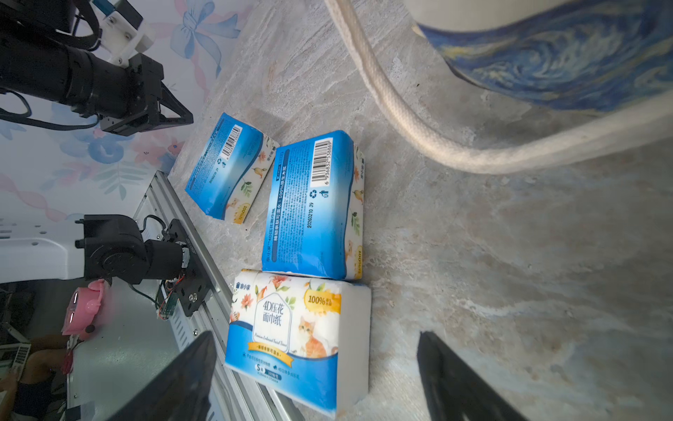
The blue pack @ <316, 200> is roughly 10 cm across.
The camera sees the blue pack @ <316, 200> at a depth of 23 cm.
